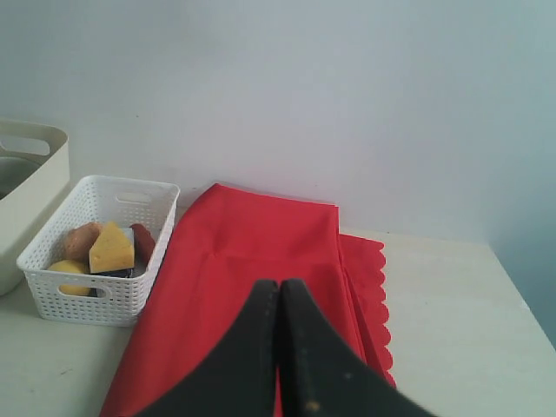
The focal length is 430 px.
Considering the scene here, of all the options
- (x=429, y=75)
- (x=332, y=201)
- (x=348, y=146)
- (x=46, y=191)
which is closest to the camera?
(x=46, y=191)

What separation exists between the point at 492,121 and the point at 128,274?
0.570 m

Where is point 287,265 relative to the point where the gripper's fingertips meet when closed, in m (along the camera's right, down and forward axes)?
(0.015, 0.079, 0.534)

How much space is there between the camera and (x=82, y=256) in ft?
1.790

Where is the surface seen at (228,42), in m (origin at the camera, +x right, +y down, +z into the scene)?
(-0.069, -0.213, 0.611)

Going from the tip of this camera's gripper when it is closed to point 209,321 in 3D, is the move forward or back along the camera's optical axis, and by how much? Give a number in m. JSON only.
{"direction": "forward", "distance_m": 0.419}

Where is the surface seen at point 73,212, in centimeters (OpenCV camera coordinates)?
(-29.0, 2.9, 61.8)

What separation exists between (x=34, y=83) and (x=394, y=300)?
636 mm

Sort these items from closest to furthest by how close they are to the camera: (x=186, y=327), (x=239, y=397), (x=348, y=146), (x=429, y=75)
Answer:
(x=239, y=397) → (x=186, y=327) → (x=429, y=75) → (x=348, y=146)

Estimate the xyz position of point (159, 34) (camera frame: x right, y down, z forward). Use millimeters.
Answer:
(-165, -223, 610)

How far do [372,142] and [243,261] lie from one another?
0.277 meters

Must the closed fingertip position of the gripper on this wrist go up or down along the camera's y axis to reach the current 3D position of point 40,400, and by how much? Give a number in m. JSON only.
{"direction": "down", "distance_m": 0.181}

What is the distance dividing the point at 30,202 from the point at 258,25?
380 mm

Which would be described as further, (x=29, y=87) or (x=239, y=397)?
(x=29, y=87)

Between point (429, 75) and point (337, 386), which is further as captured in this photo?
point (429, 75)

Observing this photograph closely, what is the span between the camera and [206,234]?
0.673m

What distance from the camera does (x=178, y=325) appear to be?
518mm

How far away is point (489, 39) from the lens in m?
0.594

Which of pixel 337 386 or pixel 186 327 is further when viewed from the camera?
pixel 186 327

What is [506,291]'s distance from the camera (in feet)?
2.264

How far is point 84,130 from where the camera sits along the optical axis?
0.700m

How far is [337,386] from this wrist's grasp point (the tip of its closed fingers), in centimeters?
5.2

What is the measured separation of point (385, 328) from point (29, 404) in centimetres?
42.8

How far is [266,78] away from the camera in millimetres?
637

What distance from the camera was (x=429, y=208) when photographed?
75.4 cm

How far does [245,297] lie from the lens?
590mm

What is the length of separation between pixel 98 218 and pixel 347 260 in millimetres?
403
